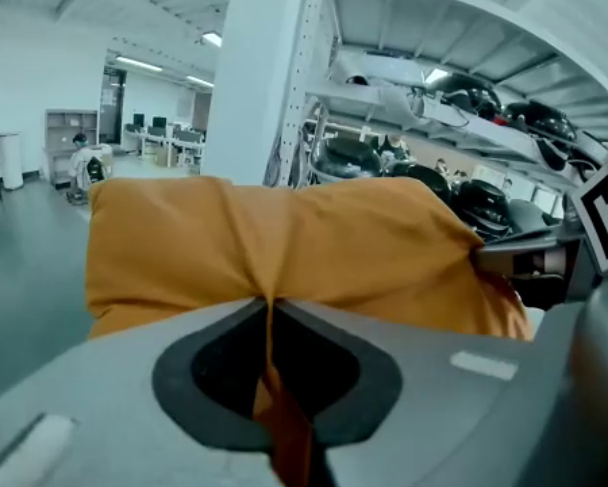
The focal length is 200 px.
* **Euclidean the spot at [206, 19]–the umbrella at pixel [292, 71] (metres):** Not in view
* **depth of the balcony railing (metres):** No balcony railing visible
* **point-to-point distance the white pillar at pixel [269, 35]–the spot at [157, 92] (metres):** 5.241
